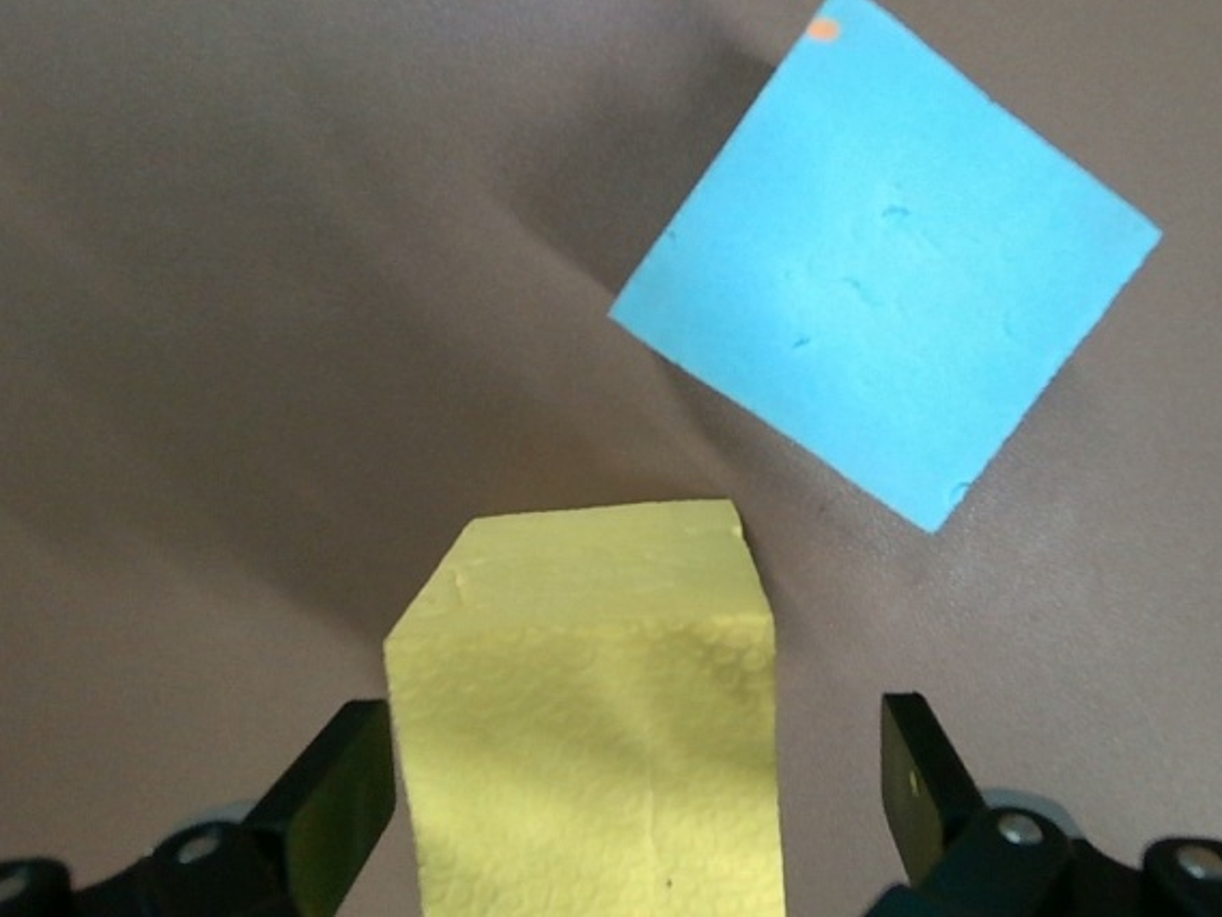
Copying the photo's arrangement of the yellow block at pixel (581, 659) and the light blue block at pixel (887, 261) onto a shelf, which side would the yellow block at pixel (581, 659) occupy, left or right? left
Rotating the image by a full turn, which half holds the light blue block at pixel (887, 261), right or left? right
